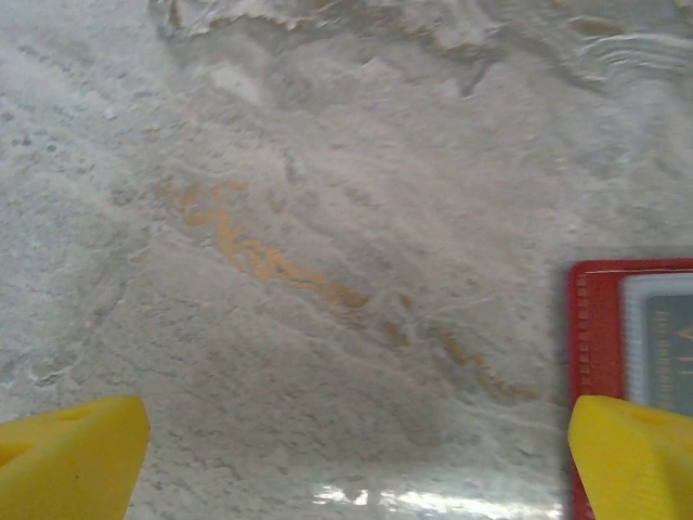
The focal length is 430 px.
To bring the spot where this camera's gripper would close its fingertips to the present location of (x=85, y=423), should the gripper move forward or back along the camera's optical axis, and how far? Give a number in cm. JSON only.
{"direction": "back", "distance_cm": 1.7}

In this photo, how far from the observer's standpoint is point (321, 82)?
126mm

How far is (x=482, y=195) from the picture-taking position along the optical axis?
0.400 feet

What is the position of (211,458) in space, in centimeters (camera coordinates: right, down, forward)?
(-4.1, 5.8, 12.3)

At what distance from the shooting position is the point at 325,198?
125 millimetres

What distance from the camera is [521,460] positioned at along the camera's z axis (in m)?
0.12

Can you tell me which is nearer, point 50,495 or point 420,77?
point 50,495

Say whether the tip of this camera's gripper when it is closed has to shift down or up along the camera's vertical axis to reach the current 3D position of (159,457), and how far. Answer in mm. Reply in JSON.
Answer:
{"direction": "down", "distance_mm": 23}

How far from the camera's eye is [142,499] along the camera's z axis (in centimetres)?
12.4

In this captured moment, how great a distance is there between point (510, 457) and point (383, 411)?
38 mm

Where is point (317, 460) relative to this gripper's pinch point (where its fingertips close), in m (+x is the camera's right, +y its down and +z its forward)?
(-0.011, 0.023, 0.029)

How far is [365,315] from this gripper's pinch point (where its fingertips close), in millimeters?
35

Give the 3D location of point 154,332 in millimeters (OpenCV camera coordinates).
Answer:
(-59, 21, 126)

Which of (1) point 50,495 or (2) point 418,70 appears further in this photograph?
(2) point 418,70

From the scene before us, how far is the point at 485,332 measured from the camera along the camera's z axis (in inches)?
4.74

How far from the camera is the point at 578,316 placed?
4.51 inches

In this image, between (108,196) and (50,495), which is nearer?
(50,495)

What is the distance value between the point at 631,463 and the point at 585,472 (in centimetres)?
1.7

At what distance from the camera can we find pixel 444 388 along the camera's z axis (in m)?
0.12

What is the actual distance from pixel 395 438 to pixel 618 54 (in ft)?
0.42

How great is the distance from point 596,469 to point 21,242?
16.4cm

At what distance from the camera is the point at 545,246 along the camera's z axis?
0.395 ft

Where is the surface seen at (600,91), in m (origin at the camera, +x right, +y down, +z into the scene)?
(0.072, -0.049, 0.121)

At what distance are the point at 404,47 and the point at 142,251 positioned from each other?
0.10 metres
